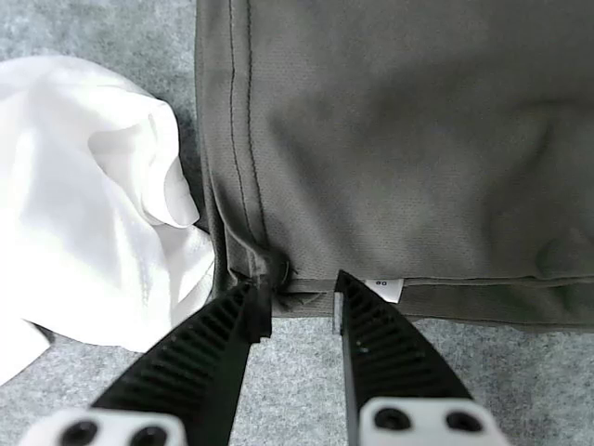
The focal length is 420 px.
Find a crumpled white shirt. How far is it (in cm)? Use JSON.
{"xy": [84, 205], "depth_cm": 14.5}
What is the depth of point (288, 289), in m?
0.18
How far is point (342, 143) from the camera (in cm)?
16.1
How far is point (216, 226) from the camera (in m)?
0.17
